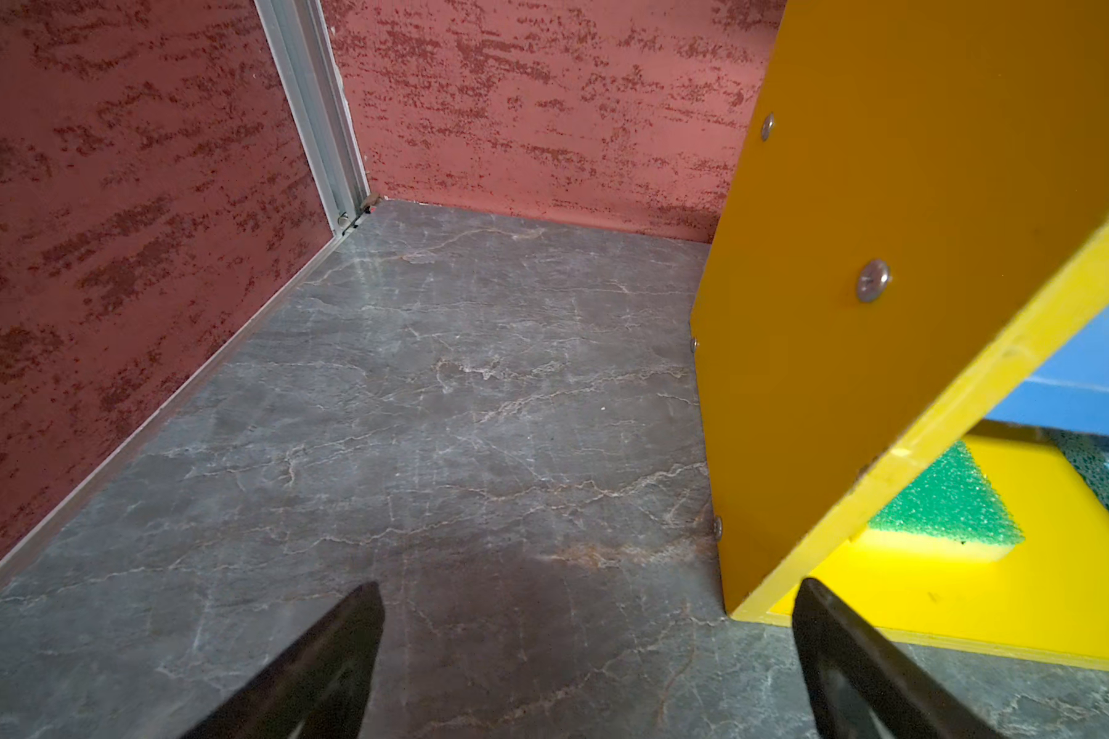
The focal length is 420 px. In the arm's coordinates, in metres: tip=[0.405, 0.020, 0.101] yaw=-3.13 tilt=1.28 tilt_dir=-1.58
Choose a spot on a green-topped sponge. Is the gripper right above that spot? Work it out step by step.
Green-topped sponge: pixel (947, 505)
Where the gripper would land: (564, 703)
Error right in the image ~ 0.174 m
Error up in the image ~ 0.064 m
Image right, in the arm's axes = (cos(yaw), sin(yaw)) = (cos(-3.13), sin(-3.13)) = (-1.000, -0.012)
Image up, in the arm's axes = (-sin(yaw), cos(yaw)) = (0.012, -1.000)
Move = error right * image right + error up * image up = 0.174 * (-1.000, -0.012) + 0.064 * (0.012, -1.000) = (-0.173, -0.066) m
Goal = tip + move = (0.405, 0.020) + (-0.173, -0.066) = (0.232, -0.046) m
Distance to move = sqrt((-0.173)**2 + (-0.066)**2) = 0.185 m
Lined up (within 0.02 m)? 0.185 >= 0.02, so no
